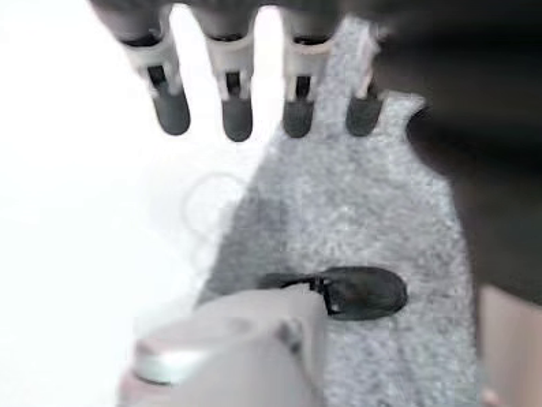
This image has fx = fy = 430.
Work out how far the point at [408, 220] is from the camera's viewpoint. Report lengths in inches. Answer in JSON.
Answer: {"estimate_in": 22.0}
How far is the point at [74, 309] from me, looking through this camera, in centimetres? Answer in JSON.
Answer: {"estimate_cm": 60.6}
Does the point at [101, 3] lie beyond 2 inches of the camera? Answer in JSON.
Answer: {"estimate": true}
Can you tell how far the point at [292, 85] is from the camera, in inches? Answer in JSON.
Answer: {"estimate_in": 6.4}
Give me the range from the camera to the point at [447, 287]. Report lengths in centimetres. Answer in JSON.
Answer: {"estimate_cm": 54.4}
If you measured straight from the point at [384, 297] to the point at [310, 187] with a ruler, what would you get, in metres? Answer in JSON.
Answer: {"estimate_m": 0.171}
